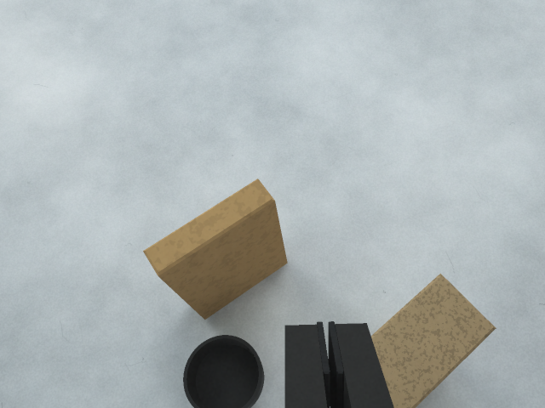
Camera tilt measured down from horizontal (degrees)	64°
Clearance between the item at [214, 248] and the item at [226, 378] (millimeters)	12 millimeters
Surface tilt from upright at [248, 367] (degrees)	90°
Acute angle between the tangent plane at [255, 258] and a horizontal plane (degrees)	90°
